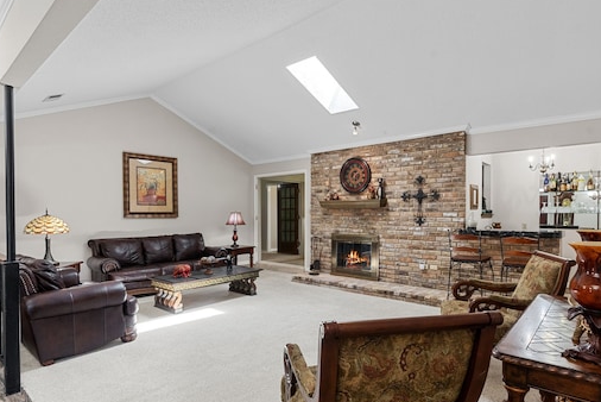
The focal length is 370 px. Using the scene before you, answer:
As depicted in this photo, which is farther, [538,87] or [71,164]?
[71,164]

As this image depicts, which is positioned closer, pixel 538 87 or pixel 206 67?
pixel 538 87

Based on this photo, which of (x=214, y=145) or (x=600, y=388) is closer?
(x=600, y=388)

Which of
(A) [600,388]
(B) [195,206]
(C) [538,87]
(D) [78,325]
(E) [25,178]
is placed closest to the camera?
(A) [600,388]

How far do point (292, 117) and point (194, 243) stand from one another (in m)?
2.93

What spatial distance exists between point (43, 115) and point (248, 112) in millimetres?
3125

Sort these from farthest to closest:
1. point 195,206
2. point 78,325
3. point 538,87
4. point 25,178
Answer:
point 195,206
point 25,178
point 538,87
point 78,325

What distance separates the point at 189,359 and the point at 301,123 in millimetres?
4486

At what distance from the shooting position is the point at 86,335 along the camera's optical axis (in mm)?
3323

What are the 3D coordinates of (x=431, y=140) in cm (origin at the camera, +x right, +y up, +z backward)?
(204, 92, -580)

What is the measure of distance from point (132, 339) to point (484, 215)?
20.3 ft

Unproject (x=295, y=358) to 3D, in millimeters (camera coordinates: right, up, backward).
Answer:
(-23, -694, -1621)

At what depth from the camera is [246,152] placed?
27.3 ft

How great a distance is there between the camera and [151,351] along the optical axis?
11.1 feet

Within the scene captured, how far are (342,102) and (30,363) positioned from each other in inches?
198

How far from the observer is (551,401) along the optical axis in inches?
78.4

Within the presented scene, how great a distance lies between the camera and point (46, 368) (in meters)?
3.08

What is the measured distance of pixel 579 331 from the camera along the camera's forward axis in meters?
1.44

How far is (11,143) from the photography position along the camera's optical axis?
2783mm

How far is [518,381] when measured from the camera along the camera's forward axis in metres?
1.32

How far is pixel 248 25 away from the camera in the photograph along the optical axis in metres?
4.17

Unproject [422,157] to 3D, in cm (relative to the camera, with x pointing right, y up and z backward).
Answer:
(193, 68, -590)

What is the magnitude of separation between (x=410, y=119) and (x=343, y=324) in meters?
5.09
